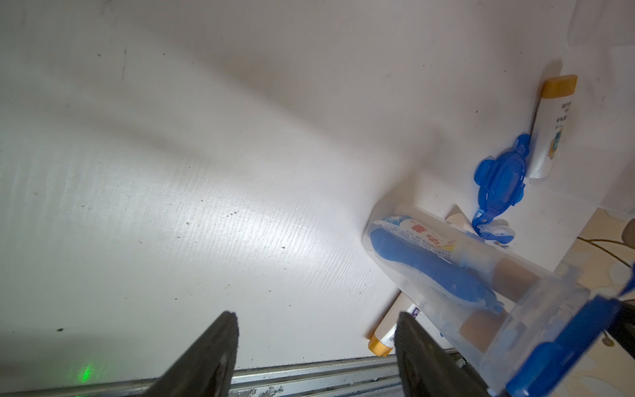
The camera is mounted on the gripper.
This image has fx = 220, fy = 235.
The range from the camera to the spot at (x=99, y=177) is 12.7 cm.
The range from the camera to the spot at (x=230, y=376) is 8.8 cm.
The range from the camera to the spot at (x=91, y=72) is 11.2 cm.
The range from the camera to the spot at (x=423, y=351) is 7.1 cm.
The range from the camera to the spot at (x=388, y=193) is 22.6 cm.
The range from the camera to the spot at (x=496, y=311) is 12.8 cm.
